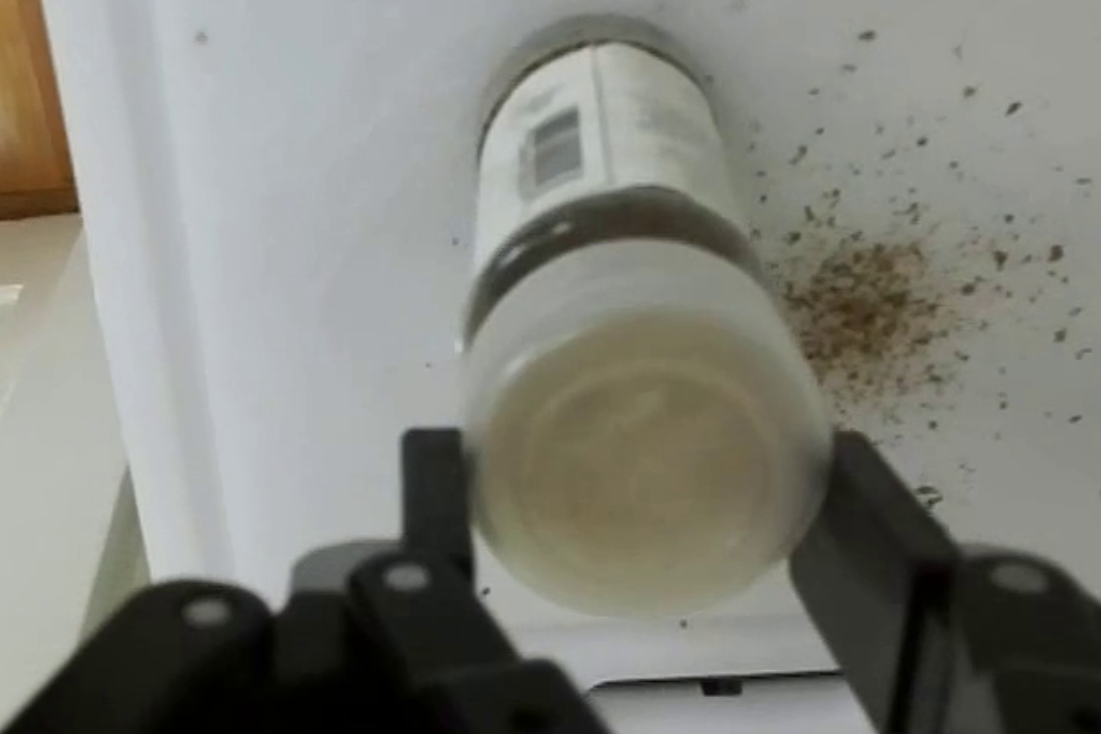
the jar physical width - 0.040 metres
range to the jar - 0.154 metres
